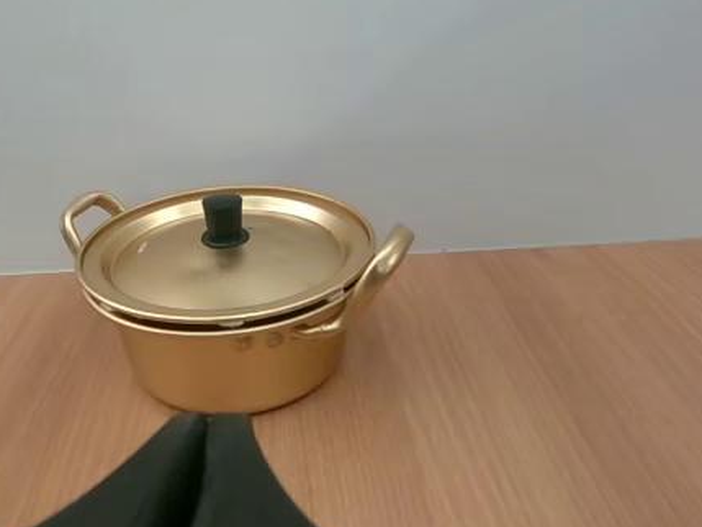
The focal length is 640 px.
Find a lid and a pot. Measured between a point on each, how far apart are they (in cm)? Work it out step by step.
Lid: at (223, 256), depth ≈ 35.2 cm
Pot: at (233, 288), depth ≈ 32.0 cm
Gap in the image plane ≈ 1.9 cm
Depth gap = 35.2 - 32.0 = 3.2 cm
Straight-line distance = √(gap in the image plane² + depth gap²) = √(1.9² + 3.2²) = 3.7 cm
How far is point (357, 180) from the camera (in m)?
0.473
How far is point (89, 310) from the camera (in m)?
0.456
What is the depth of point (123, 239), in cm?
38.2
